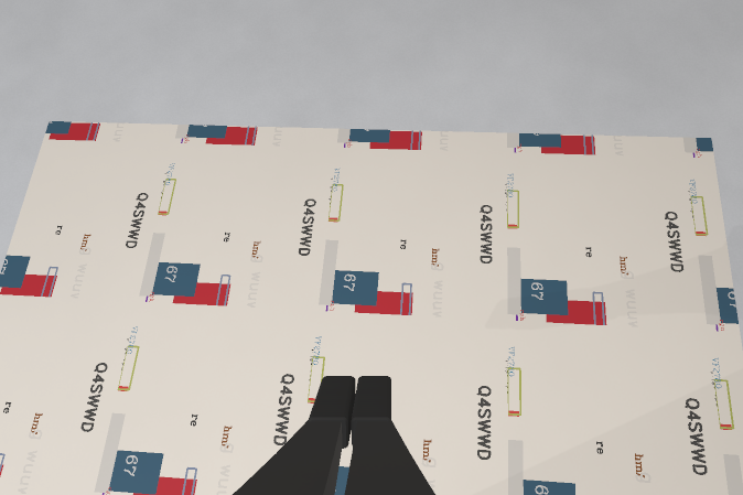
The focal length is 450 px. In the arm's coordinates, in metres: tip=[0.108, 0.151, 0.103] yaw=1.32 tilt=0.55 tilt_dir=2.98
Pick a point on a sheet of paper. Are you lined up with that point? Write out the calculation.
Sheet of paper: at (410, 272)
Spot straight below the gripper: (370, 396)
Gap right in the image ~ 0.015 m
Gap up in the image ~ 0.048 m
Image right, in the arm's axes = (cos(yaw), sin(yaw)) = (cos(1.32), sin(1.32)) = (0.248, 0.969)
Image up, in the arm's axes = (-sin(yaw), cos(yaw)) = (-0.969, 0.248)
Move = gap right * image right + gap up * image up = 0.015 * (0.248, 0.969) + 0.048 * (-0.969, 0.248) = (-0.043, 0.026) m
Target = tip + move = (0.108, 0.151) + (-0.043, 0.026) = (0.065, 0.177) m
Length of the move = sqrt((-0.043)**2 + 0.026**2) = 0.050 m
Lined up (within 0.02 m)? 0.050 >= 0.02, so no
